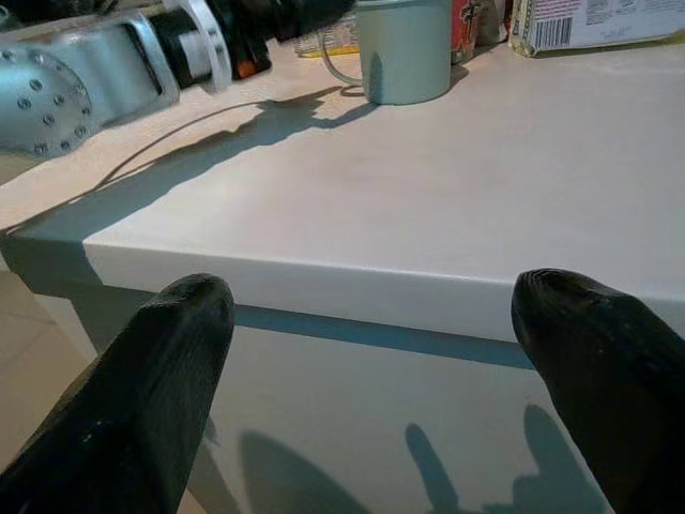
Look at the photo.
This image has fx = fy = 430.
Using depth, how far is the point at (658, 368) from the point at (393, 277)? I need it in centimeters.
13.3
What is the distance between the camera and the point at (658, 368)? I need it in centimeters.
6.2
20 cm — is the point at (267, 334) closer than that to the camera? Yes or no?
no
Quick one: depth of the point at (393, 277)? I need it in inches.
7.6
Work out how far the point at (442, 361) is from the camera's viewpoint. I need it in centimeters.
23.2
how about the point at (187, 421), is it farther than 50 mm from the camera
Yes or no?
yes
